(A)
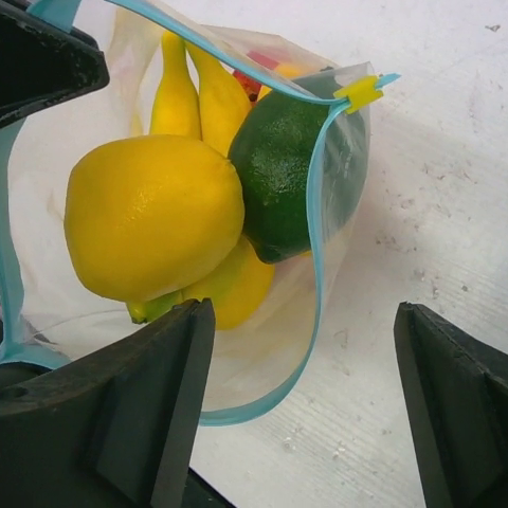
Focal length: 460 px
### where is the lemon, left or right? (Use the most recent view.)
left

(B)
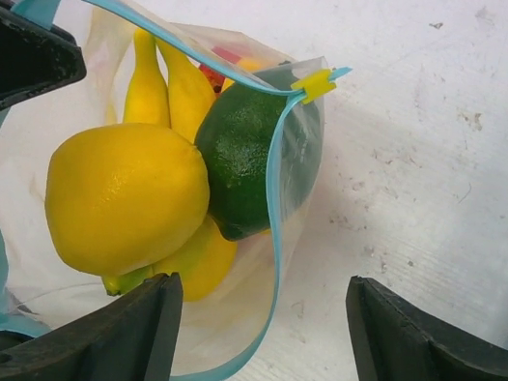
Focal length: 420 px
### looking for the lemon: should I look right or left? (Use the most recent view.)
left

